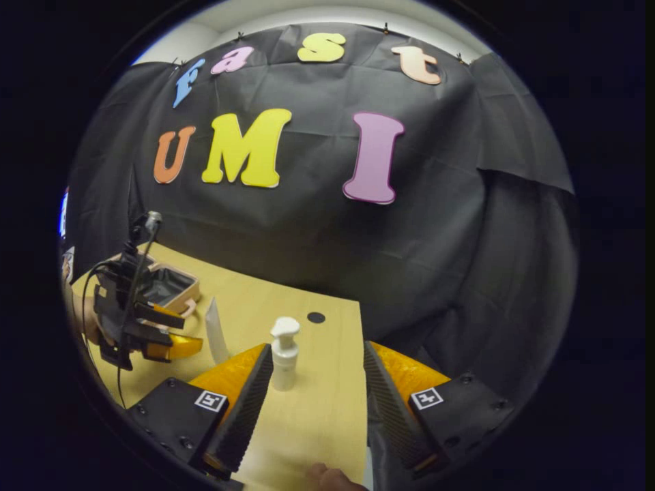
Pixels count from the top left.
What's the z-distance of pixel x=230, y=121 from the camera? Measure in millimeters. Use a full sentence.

Relative to the camera, pixel x=230, y=121 sits at a depth of 644 mm.

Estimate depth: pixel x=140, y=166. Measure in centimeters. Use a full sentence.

Seen from the camera, pixel x=140, y=166 lies at a depth of 76.3 cm.

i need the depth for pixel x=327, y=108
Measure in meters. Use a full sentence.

The estimated depth of pixel x=327, y=108 from the camera is 0.599 m.

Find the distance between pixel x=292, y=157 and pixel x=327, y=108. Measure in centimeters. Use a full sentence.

Going straight from pixel x=292, y=157 to pixel x=327, y=108 covers 22.9 cm.

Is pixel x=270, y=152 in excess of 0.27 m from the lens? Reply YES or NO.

YES

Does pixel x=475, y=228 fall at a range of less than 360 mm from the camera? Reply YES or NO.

NO

